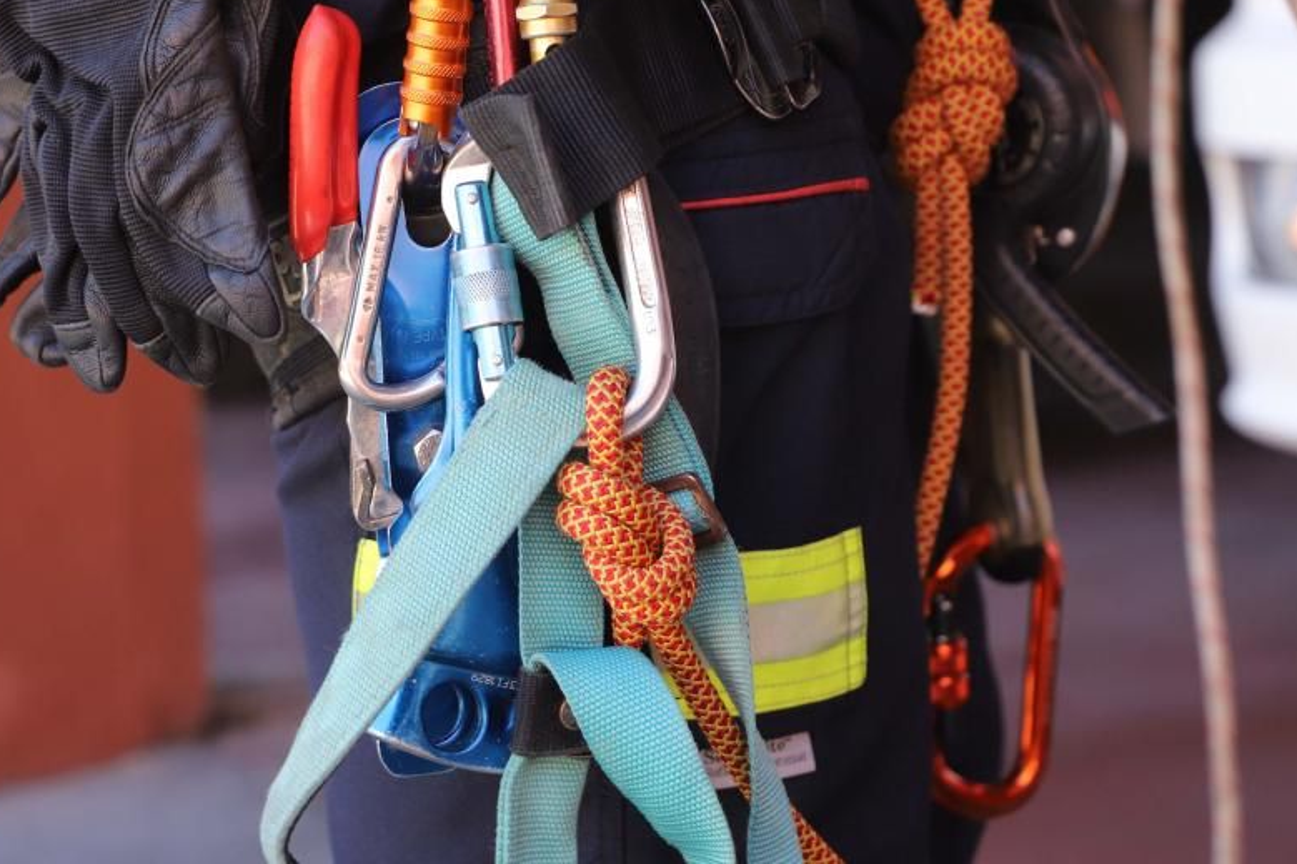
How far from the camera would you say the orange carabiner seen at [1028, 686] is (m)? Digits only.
1.351

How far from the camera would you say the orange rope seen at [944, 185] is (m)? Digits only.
1.265

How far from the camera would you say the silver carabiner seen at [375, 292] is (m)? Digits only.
1.089

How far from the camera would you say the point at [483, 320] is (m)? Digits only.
1.084

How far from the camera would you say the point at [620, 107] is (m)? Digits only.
1.098

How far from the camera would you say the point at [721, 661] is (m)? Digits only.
1.103

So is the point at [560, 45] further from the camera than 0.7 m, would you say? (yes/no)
Yes

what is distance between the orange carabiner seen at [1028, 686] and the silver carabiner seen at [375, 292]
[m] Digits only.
0.389

